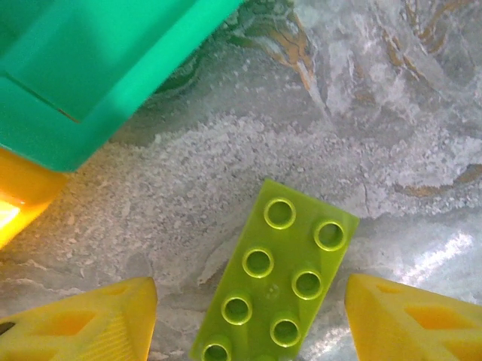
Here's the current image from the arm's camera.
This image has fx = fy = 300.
In the plane normal to the approach direction, the tool must move to align with the green bin near (x=83, y=68) by 4 cm to the left and 7 cm up.
In the photo, the yellow-green brick near (x=280, y=282) is found to the right of the gripper.
Measured from the camera, the green bin near (x=83, y=68) is 7 cm away.
